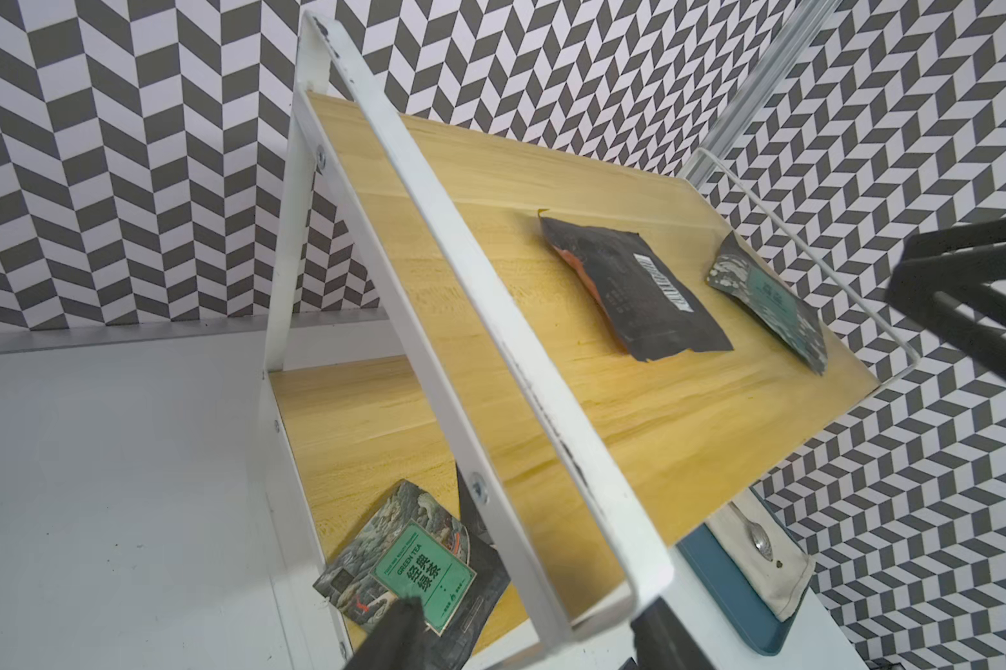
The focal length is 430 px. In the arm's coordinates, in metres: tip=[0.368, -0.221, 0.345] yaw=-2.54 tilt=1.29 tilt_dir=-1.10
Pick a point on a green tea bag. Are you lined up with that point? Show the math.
Green tea bag: at (409, 561)
Going straight down, the gripper lands: below the picture
Gap right in the picture ≈ 0.017 m
Gap up in the picture ≈ 0.061 m
Picture right, in the arm's axes = (cos(yaw), sin(yaw)) = (cos(-2.54), sin(-2.54)) = (-0.824, -0.566)
Picture up, in the arm's axes = (-sin(yaw), cos(yaw)) = (0.566, -0.824)
Move = gap right * picture right + gap up * picture up = 0.017 * (-0.824, -0.566) + 0.061 * (0.566, -0.824) = (0.021, -0.060) m
Goal = tip + move = (0.368, -0.221) + (0.021, -0.060) = (0.389, -0.281) m
Length of the move = sqrt(0.021^2 + (-0.060)^2) = 0.064 m
Lined up (within 0.02 m)? 0.064 >= 0.02, so no
